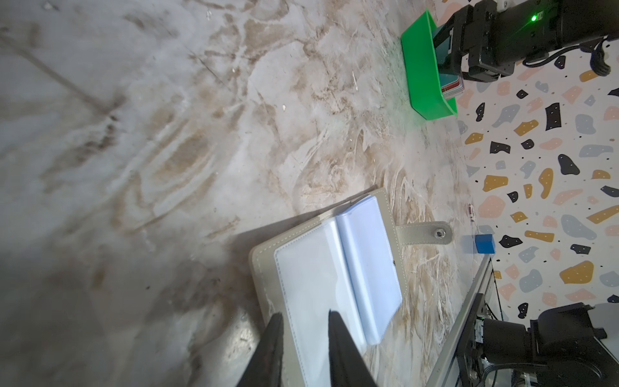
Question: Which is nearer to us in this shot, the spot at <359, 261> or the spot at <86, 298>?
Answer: the spot at <86, 298>

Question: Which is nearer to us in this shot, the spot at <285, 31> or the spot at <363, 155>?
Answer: the spot at <285, 31>

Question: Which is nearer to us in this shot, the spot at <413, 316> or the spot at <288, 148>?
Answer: the spot at <288, 148>

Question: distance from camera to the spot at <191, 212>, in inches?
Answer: 3.9 in

